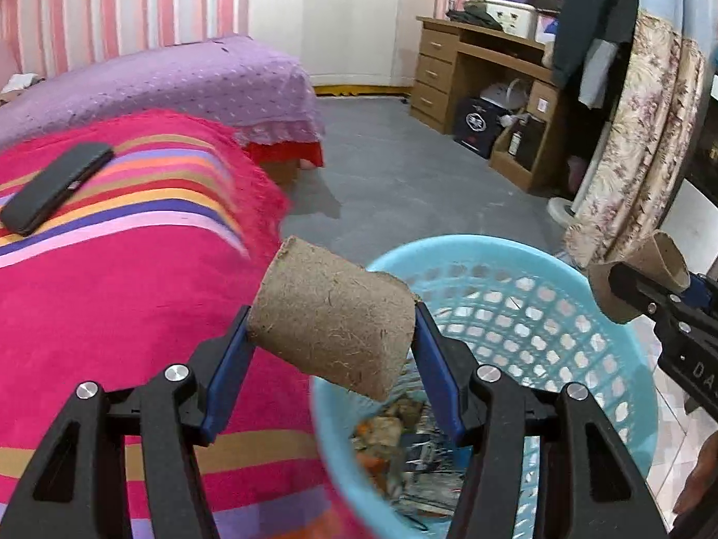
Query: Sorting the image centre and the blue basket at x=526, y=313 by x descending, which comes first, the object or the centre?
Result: the object
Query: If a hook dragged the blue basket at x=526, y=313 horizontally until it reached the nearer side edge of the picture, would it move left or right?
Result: right
